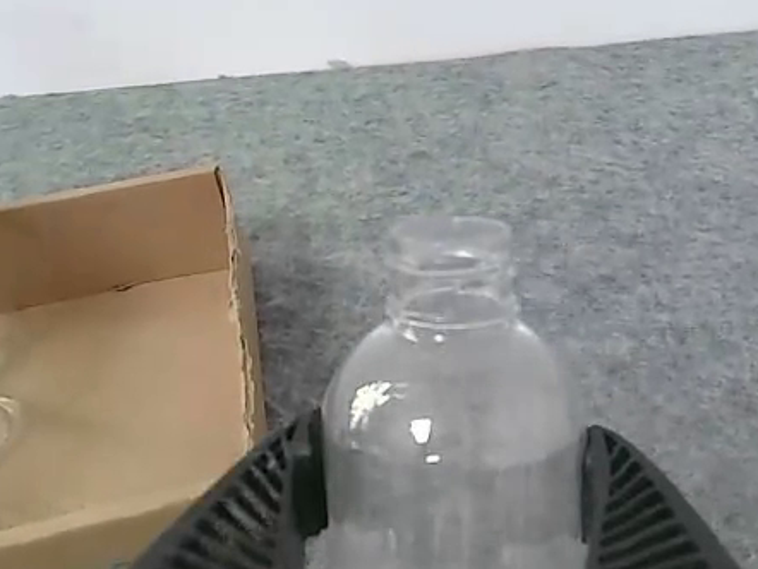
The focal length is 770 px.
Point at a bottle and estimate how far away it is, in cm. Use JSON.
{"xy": [453, 439], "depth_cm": 11.6}
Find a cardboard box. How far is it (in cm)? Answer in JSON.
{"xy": [114, 288], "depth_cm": 33.5}
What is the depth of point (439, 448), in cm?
11.6
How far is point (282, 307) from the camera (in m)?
0.33
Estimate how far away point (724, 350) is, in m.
0.31
